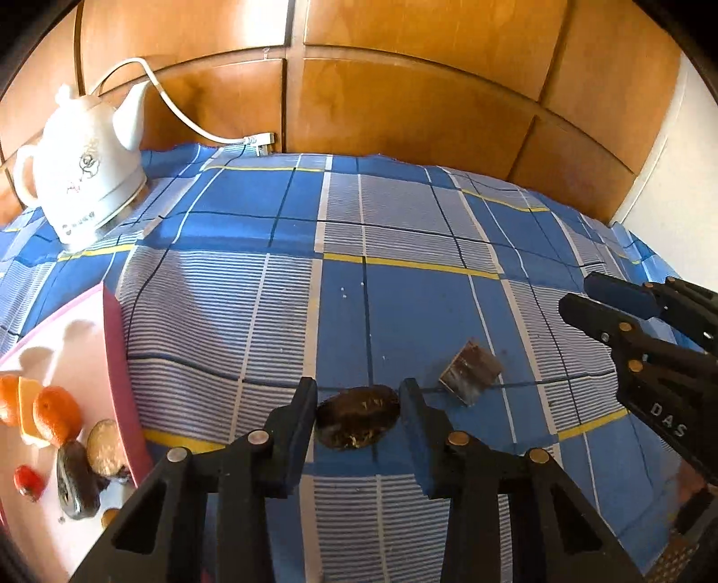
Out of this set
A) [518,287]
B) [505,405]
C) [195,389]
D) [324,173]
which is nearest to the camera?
[195,389]

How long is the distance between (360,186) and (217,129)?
0.248 m

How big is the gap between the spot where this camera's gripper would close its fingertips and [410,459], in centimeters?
5.7

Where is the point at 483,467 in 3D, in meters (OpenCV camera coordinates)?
(0.034, 0.042, 0.061)

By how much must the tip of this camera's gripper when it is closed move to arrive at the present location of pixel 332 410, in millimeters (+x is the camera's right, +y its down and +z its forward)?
(-10, 5, -23)

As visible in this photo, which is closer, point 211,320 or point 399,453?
point 399,453

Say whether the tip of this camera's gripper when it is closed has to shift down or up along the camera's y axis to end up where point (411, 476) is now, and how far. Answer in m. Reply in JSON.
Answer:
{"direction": "down", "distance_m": 0.055}

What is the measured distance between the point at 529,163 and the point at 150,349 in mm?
577

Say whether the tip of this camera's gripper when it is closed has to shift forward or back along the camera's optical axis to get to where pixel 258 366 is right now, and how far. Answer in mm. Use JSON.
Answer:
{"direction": "forward", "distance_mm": 28}

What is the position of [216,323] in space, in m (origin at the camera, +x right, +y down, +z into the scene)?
(-0.094, 0.007, 0.169)

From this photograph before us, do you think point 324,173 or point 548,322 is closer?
point 548,322

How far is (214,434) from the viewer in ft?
0.390

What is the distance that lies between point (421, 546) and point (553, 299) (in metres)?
0.259

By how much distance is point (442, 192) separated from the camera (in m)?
0.316

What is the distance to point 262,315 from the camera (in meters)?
0.179

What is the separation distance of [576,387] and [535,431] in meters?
0.070

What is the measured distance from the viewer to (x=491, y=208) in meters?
0.317

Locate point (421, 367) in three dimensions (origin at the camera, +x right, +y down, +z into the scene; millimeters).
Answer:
(42, 36, 174)

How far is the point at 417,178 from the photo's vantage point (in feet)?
1.070

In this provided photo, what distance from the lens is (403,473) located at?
132 mm

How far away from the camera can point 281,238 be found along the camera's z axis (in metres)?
0.224

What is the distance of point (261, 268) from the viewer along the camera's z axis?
0.659ft

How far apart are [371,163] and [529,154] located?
0.296 meters

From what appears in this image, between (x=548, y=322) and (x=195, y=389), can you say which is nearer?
(x=195, y=389)

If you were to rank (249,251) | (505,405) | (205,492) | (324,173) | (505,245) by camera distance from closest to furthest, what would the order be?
(205,492)
(505,405)
(249,251)
(505,245)
(324,173)

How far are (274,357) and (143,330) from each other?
0.316 ft

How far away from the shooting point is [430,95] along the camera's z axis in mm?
292
